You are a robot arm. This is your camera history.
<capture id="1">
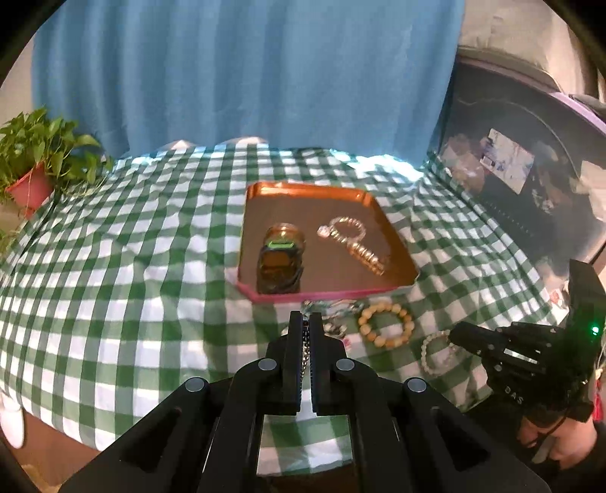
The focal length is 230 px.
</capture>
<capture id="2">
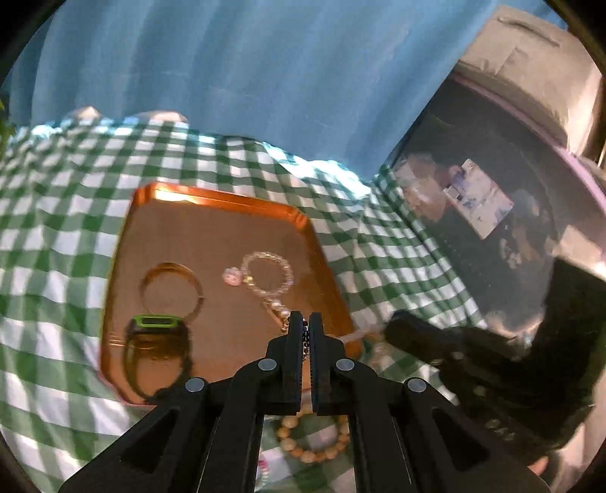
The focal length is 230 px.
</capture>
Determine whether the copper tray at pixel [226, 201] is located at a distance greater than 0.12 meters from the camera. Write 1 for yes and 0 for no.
1
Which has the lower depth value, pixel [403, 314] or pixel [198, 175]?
pixel [403, 314]
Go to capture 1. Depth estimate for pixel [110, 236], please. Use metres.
0.297 meters
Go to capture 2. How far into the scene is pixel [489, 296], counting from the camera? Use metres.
0.376 meters
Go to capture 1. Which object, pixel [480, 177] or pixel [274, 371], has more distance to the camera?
pixel [480, 177]
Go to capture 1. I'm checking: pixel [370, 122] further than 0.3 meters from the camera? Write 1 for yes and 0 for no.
1
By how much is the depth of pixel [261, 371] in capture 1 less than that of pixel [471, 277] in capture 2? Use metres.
0.345 meters
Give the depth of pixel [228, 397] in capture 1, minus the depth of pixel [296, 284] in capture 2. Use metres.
-0.215 meters
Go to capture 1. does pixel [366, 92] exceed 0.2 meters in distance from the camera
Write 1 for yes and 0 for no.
1
